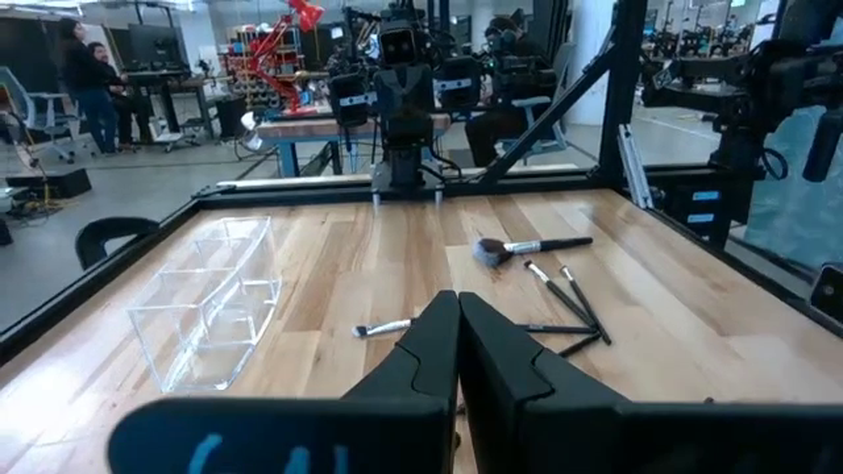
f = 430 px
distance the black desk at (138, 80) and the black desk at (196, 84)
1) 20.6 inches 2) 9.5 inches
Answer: 1) 20.6 inches
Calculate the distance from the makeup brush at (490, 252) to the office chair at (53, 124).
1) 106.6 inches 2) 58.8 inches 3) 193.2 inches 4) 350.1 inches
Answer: 3) 193.2 inches
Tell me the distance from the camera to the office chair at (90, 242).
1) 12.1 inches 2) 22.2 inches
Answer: 2) 22.2 inches
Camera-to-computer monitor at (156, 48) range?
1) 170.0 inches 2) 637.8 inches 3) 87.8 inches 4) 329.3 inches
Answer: 1) 170.0 inches
